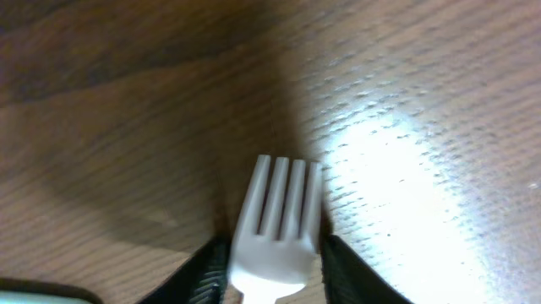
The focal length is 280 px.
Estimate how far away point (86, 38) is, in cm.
6.5
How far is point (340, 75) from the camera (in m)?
0.071
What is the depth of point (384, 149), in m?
0.081
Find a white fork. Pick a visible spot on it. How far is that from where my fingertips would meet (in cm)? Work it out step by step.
Where the fingertips would meet: at (270, 249), depth: about 9.5 cm
White fork: at (271, 260), depth: about 8.3 cm
Ahead = object depth - fingertip depth = 8.3 - 9.5 = -1.2 cm
Right of the fingertips: about 0.1 cm
Down from the fingertips: about -0.1 cm
Straight-line distance = sqrt(ahead^2 + right^2 + down^2) = sqrt((-1.2)^2 + 0.1^2 + (-0.1)^2) = 1.2 cm
